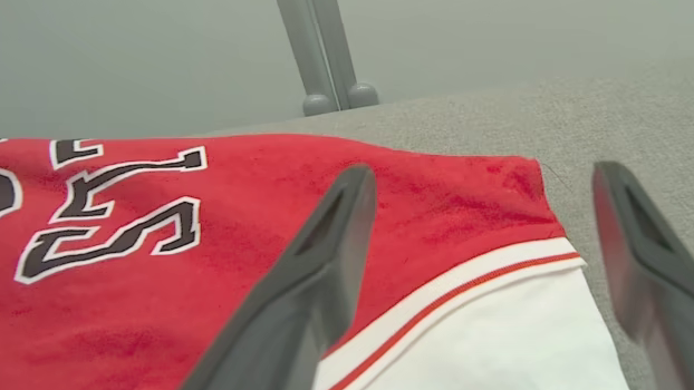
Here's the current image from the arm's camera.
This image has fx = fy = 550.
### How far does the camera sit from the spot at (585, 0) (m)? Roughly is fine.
0.70

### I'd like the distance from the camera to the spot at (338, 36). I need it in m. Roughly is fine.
0.75

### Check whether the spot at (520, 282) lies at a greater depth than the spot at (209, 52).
No

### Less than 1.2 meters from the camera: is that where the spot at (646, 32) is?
Yes

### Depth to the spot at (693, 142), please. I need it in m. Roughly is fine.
0.31

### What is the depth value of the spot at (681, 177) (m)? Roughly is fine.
0.28

